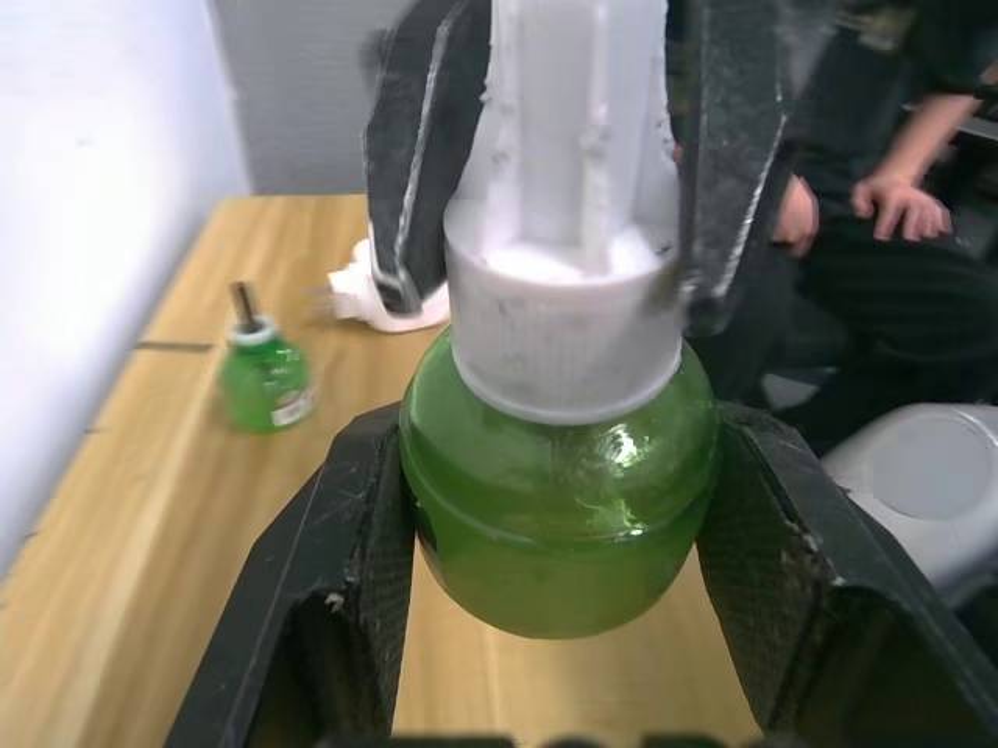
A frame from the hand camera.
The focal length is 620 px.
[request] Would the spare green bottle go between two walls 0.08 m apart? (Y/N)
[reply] Y
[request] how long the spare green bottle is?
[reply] roughly 0.080 m
